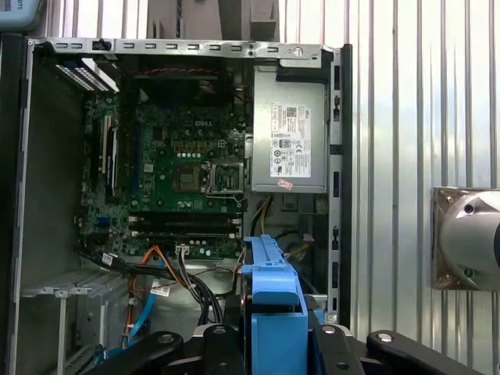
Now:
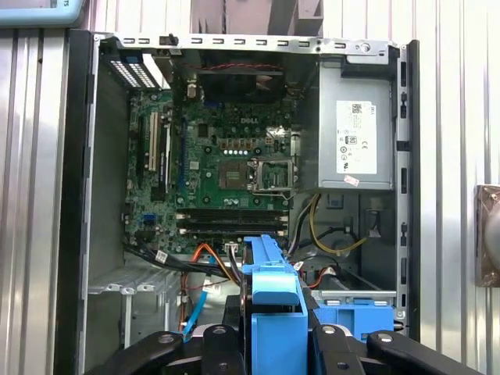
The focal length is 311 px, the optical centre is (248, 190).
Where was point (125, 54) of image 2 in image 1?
[62, 58]
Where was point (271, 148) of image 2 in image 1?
[225, 151]
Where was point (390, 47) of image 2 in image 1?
[323, 50]
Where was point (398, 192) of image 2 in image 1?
[330, 196]
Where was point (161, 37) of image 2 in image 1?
[94, 42]
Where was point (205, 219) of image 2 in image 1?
[159, 222]
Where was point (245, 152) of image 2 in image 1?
[199, 155]
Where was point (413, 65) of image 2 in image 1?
[346, 68]
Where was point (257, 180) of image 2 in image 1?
[210, 182]
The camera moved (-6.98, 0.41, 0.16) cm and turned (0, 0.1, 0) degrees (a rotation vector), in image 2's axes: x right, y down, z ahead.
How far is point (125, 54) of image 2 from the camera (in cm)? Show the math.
In image 1: (62, 58)
Lens distortion: small
With the camera's turn undone = (62, 58) rotated by (0, -0.1, 0) degrees = (61, 58)
Shift in x = 61 - 125 = -64 px
Pixels from centre = 61 - 248 = -187 px
Depth = (focal length × move right - pixels from centre × move ahead) / shift = (311 × (-6.98) - (-187) × 0.16) / (-64) = (-2170.78 - (-29.92)) / (-64) = -2140.86 / (-64) = 33.5 cm
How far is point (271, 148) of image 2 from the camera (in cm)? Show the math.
In image 1: (225, 151)
Lens distortion: small
With the camera's turn undone = (225, 151) rotated by (0, -0.1, 0) degrees = (224, 151)
Shift in x = 224 - 271 = -47 px
Pixels from centre = 224 - 248 = -24 px
Depth = (focal length × move right - pixels from centre × move ahead) / shift = (311 × (-6.98) - (-24) × 0.16) / (-47) = (-2170.78 - (-3.84)) / (-47) = -2166.94 / (-47) = 46.1 cm
